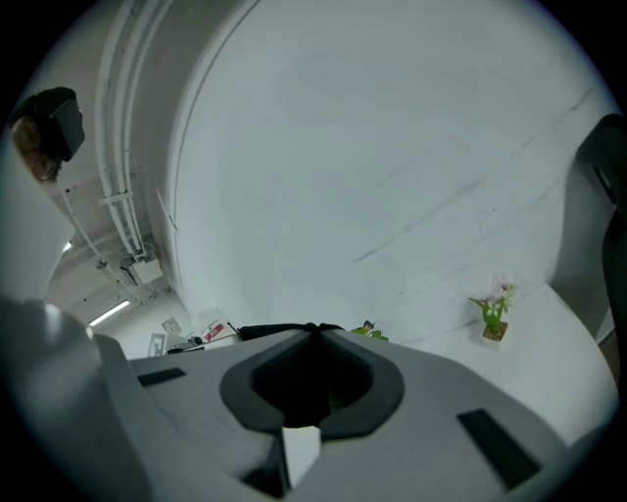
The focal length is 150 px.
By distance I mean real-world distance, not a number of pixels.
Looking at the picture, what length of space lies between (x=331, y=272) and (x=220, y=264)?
708 mm

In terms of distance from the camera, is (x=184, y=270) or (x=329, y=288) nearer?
(x=329, y=288)

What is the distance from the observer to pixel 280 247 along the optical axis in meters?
0.476

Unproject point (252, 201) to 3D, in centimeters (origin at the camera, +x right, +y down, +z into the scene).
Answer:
(-21.9, -18.3, 46.5)

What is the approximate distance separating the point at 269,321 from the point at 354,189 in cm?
73.1

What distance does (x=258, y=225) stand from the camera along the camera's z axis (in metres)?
0.491

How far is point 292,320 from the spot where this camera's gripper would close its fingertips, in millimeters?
561

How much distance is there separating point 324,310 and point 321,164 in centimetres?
43.8

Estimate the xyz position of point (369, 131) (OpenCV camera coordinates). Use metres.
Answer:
(0.110, -0.251, 0.239)

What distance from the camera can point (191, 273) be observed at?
4.345 ft

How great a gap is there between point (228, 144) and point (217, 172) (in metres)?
0.142

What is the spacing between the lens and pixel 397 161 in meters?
0.239

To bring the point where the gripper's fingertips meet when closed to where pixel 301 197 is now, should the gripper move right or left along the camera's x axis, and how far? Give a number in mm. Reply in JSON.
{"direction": "left", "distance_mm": 32}

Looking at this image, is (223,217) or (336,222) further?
(223,217)

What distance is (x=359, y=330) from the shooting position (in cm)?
36.9

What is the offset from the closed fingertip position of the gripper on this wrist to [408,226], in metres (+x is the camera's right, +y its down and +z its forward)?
(0.200, -0.111, 0.170)

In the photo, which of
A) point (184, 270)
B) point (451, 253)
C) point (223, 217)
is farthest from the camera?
point (184, 270)

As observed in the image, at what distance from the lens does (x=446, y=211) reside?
22.6 cm

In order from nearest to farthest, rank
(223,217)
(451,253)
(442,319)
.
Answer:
(451,253), (442,319), (223,217)

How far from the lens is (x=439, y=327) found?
30.7 cm

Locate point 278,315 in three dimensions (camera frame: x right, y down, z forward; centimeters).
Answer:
(-17.5, 28.5, 65.3)

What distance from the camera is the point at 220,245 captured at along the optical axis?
696 millimetres

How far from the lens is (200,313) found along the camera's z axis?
3.588 ft

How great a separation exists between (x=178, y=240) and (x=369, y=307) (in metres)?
1.827

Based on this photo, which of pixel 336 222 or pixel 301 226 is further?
pixel 301 226

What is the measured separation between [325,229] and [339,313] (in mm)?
272

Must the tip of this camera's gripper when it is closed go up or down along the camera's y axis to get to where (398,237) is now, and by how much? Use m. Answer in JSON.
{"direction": "up", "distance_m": 0.090}
